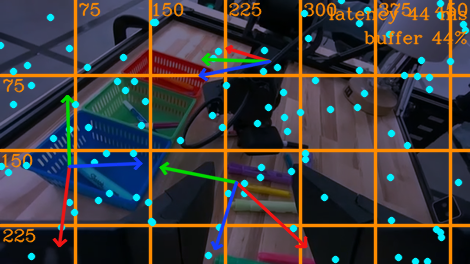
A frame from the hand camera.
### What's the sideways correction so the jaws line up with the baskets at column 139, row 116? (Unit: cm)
19.1 centimeters left

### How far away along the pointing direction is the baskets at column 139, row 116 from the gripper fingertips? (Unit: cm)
32.7 centimeters

